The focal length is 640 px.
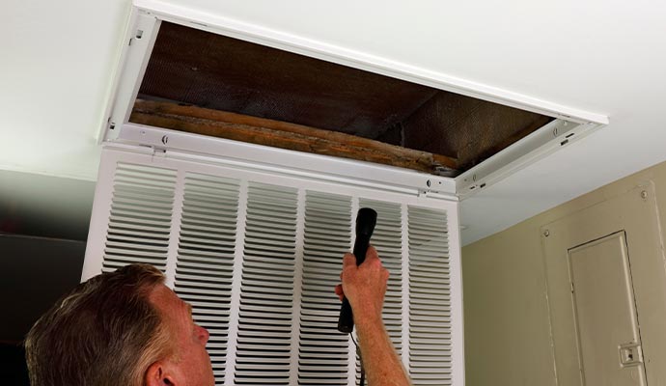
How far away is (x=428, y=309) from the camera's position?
1417 mm

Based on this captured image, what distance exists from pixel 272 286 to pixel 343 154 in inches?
13.0

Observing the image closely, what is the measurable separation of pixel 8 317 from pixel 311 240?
130 centimetres

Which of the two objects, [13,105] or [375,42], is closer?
[375,42]

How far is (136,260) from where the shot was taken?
1192 mm

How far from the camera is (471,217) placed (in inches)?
69.4

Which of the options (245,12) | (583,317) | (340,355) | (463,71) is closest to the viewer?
(245,12)

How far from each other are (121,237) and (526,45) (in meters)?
0.79

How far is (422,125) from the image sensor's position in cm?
151

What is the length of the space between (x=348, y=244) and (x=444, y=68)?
47cm

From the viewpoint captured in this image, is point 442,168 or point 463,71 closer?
point 463,71

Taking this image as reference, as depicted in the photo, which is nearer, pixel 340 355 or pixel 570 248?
pixel 340 355

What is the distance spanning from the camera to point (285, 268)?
1.30m

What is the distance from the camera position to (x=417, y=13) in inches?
35.9

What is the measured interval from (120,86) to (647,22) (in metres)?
0.84

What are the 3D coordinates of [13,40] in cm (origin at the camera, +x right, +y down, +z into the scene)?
(-49, -24, 98)

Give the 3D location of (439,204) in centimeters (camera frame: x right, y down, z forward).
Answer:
(25, 3, 150)

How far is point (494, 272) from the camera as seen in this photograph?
188cm

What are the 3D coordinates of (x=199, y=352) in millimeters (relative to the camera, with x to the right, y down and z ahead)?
(-217, 259, 1038)

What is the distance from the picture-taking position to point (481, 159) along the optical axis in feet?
4.86

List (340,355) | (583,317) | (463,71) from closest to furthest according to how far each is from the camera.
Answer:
(463,71)
(340,355)
(583,317)

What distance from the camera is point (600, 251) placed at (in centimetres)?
152

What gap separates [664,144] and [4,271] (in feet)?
6.54
